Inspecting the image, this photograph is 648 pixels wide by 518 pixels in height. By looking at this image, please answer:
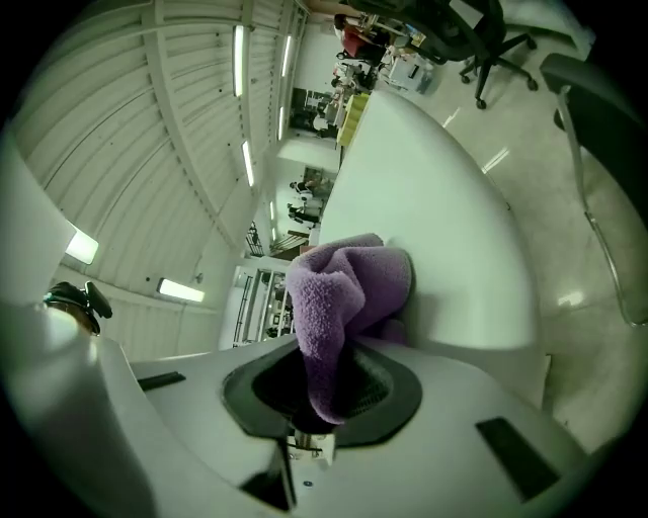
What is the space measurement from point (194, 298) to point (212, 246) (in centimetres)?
143.2

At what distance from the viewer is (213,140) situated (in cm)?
200.5

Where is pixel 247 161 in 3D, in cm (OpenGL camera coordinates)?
(-181.9, 223.7, -290.6)

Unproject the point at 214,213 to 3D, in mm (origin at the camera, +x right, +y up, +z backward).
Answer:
(-2378, 954, -2717)

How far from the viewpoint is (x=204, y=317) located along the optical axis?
9.747ft

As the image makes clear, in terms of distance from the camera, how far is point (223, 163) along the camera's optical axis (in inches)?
102.86

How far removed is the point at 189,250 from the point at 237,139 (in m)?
2.747

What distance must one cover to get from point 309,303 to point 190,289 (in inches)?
118.88

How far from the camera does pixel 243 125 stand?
267.7cm

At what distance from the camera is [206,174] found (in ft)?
7.233

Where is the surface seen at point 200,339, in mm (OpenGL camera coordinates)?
(-3065, -1949, -2829)

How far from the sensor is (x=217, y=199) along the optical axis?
111.20 inches

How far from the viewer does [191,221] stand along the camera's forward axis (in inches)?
86.79

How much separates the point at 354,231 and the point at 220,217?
358.2 centimetres

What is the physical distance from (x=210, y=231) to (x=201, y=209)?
1.942 ft

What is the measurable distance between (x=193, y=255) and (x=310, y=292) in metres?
3.550

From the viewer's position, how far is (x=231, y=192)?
3210 millimetres

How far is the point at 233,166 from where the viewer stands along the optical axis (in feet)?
9.991
